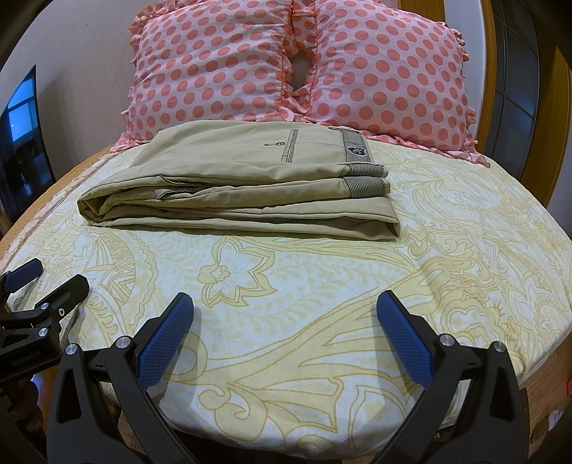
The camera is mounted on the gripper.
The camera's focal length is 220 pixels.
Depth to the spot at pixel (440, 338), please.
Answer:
0.064 m
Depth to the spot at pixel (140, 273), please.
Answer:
0.135 m
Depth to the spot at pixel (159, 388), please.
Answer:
0.079 m
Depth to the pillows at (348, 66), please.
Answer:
0.324 m
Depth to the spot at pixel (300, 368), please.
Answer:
0.094 m
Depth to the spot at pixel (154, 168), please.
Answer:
0.193 m
